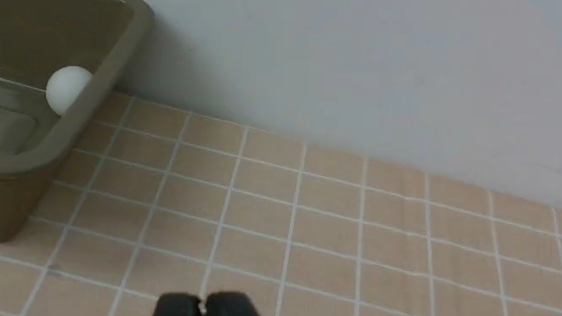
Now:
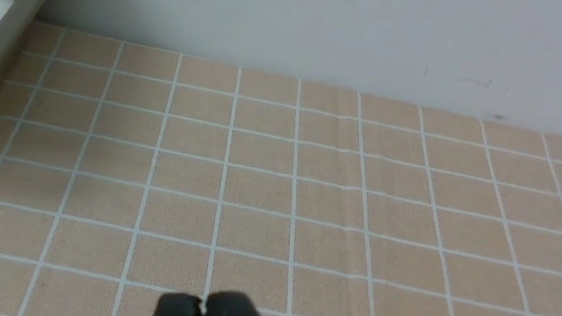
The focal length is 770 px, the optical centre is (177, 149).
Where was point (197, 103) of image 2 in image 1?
[261, 178]
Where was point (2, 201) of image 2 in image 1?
[67, 273]
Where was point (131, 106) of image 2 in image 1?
[195, 179]
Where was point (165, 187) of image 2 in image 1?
[227, 264]
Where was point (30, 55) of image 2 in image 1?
[97, 124]
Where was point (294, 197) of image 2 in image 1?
[358, 281]
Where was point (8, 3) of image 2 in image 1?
[85, 77]
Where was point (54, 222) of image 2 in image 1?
[117, 296]
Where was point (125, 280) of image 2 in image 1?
out of view
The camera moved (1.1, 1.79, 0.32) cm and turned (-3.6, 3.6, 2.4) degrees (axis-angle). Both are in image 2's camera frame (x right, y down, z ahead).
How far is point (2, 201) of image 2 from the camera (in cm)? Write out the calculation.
Match in image 1: (67, 273)
Lens distortion: small
Without the rotation = (67, 273) rotated by (3.6, -3.6, -2.4) degrees = (23, 230)
Shift in y = 230 − 201 = 29 px
Pixels from centre = 230 − 149 = 81 px
Depth = (focal length × move down − pixels from centre × move ahead) ÷ shift = (770 × 1.79 − 81 × 0.32) ÷ 29 = (1378.3 − 25.92) ÷ 29 = 1352.38 ÷ 29 = 46.6 cm
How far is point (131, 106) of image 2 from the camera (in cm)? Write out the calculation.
Match in image 1: (195, 179)
Lens distortion: small
Without the rotation = (195, 179) rotated by (3.6, -3.6, -2.4) degrees = (147, 131)
Shift in y = 131 − 106 = 25 px
Pixels from centre = 131 − 149 = -18 px
Depth = (focal length × move down − pixels from centre × move ahead) ÷ shift = (770 × 1.79 − (-18) × 0.32) ÷ 25 = (1378.3 − (-5.76)) ÷ 25 = 1384.06 ÷ 25 = 55.4 cm
